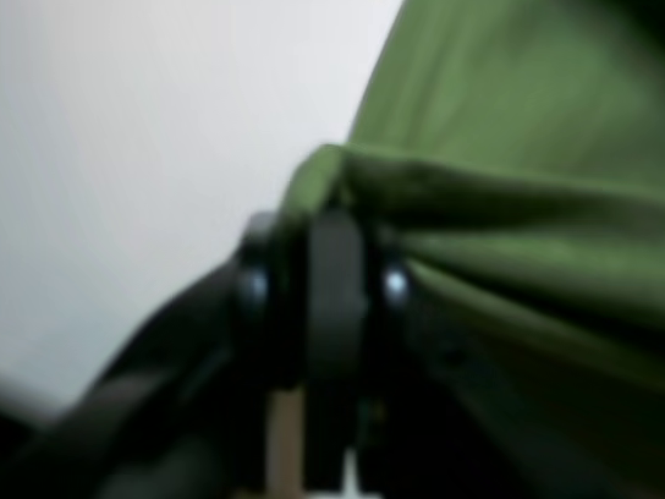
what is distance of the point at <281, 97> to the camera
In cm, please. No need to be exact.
17 cm

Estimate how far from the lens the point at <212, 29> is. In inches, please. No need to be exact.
7 in

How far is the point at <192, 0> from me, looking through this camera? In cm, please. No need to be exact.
18 cm

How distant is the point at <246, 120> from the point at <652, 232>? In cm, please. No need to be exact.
10 cm

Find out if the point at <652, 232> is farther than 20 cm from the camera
no

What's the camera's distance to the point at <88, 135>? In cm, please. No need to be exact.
17 cm

